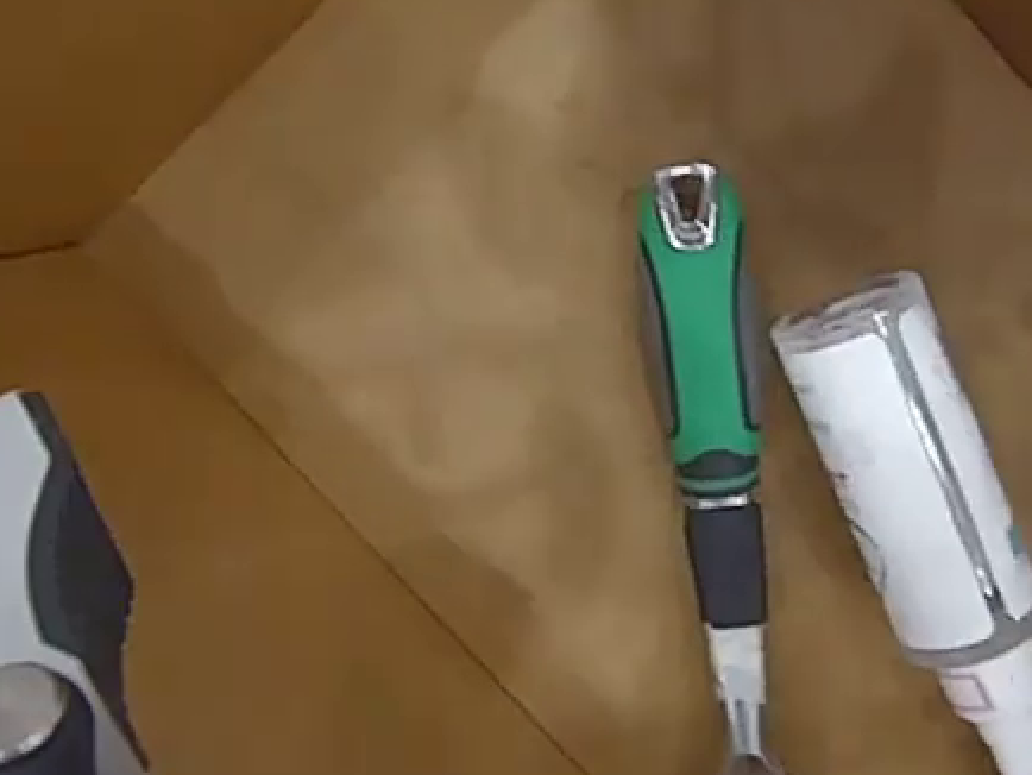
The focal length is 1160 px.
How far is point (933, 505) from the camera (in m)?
0.272
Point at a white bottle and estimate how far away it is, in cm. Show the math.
Location: (911, 500)
Edges: (869, 574), (1012, 515)
Size in the image = sqrt((1012 - 869)^2 + (574 - 515)^2) = 155 px
Actual size: about 3.7 cm
Depth = focal length * actual size / size in the image = 1160 * 3.7 / 155 = 27.7 cm
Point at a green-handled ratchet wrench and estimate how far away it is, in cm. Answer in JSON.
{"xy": [709, 402], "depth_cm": 29.0}
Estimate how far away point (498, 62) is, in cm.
30.0
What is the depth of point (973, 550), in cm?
27.4
